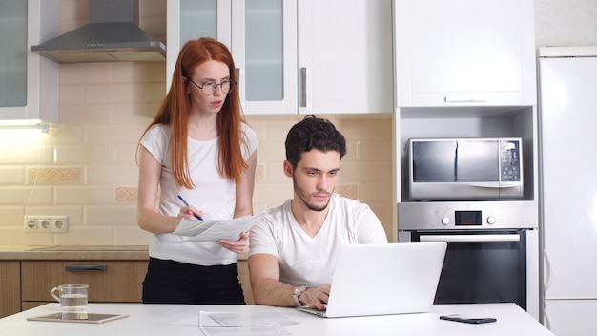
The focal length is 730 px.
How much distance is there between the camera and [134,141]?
3836 millimetres

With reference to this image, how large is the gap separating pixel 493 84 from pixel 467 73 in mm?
129

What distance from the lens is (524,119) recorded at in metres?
3.46

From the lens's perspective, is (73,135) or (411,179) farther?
(73,135)

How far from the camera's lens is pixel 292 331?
169cm

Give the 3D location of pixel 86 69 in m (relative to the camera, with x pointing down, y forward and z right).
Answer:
(-0.52, 3.88, -1.12)

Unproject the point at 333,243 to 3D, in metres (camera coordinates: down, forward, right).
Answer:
(0.23, 2.25, 0.11)

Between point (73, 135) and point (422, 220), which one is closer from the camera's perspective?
point (422, 220)

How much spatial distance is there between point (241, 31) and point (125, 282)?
129cm

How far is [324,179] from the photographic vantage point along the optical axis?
7.36ft

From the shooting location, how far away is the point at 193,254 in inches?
93.3

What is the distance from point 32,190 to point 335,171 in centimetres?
221

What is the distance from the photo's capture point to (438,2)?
335 cm

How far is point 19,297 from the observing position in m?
3.31

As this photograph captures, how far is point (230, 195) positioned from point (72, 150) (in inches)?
67.5

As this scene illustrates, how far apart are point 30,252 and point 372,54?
181cm

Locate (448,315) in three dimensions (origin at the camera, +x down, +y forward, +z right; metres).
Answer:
(0.38, 1.91, 0.39)

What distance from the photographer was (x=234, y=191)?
247 cm

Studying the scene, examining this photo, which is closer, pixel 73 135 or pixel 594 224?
pixel 594 224

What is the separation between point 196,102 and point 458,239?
141 cm

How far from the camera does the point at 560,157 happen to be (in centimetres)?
326
